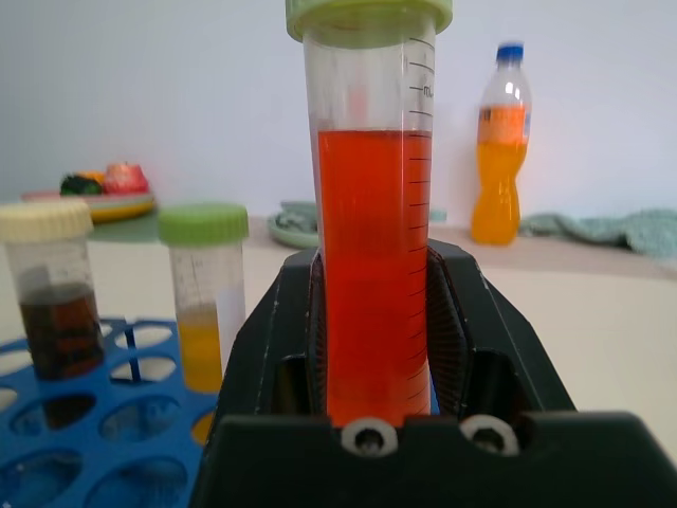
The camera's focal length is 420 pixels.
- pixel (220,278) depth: 0.165 m
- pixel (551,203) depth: 0.609 m
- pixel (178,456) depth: 0.137 m
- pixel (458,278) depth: 0.082 m
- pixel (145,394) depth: 0.173 m
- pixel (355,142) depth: 0.081 m
